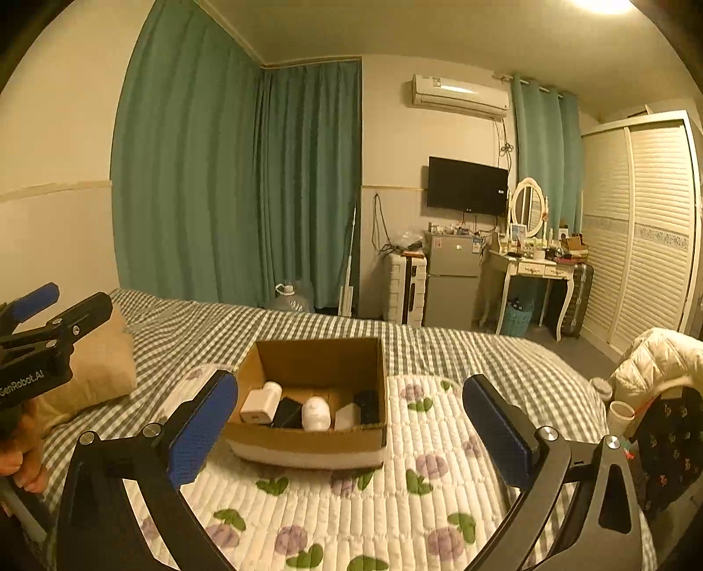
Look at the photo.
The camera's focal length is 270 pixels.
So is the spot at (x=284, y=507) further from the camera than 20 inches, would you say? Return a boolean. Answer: false
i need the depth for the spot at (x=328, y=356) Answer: 45.9 centimeters
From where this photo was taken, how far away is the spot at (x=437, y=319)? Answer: 206.5 centimeters
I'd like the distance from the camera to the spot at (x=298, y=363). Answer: 46.6 centimeters
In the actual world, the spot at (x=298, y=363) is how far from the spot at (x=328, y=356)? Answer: 5.8 centimeters
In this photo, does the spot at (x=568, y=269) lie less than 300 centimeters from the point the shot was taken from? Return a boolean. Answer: true
